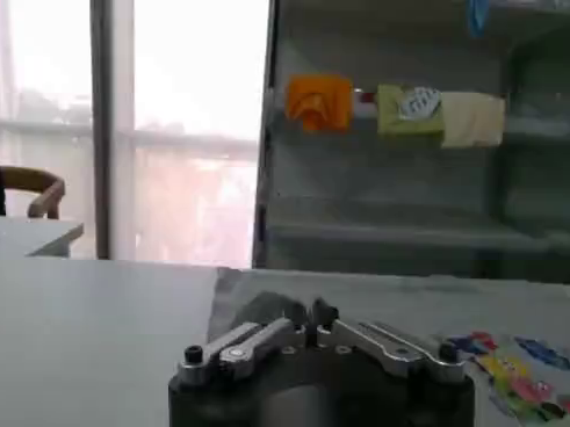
Let me check the distance from the surface at (115,76) to the surface at (419,265).
Answer: About 1.51 meters
The surface at (322,37) from the surface at (177,163), distance?
Answer: About 0.80 meters
camera to the surface at (115,76) distance pls
Answer: About 1.64 meters
Out of the surface at (49,296) and the surface at (322,37), which one is the farther away?
Answer: The surface at (322,37)
What is the depth separation between the surface at (382,210) and the surface at (26,200), the farther of the two?
Answer: About 0.29 meters
Tell me the distance between the camera and the surface at (419,265).
Answer: About 1.57 meters
What's the z-distance of the surface at (177,163) from the camera?
Answer: About 1.70 meters
